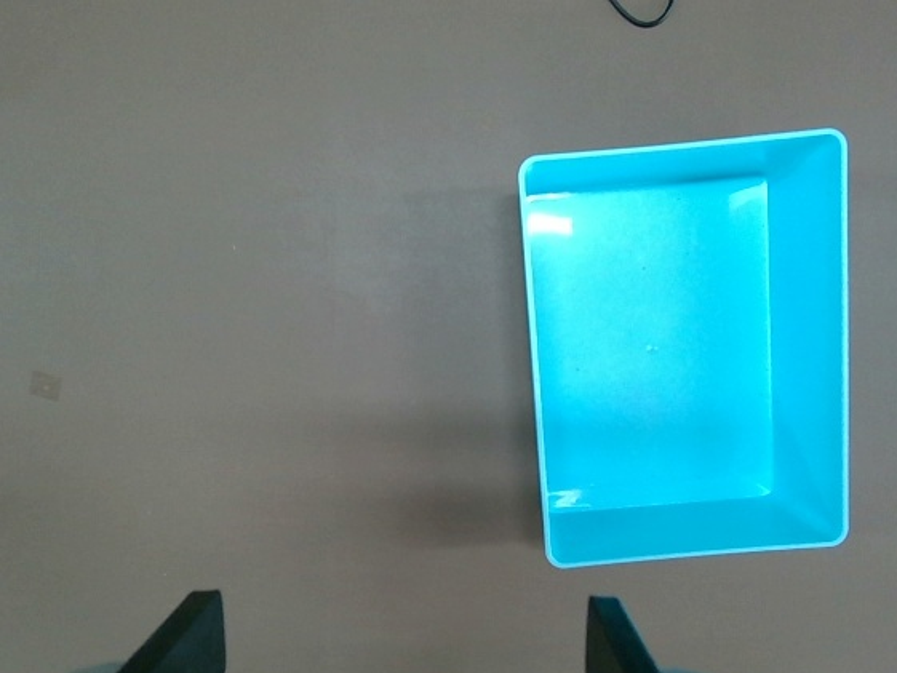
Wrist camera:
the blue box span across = 9.9 in
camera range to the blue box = 22.1 in
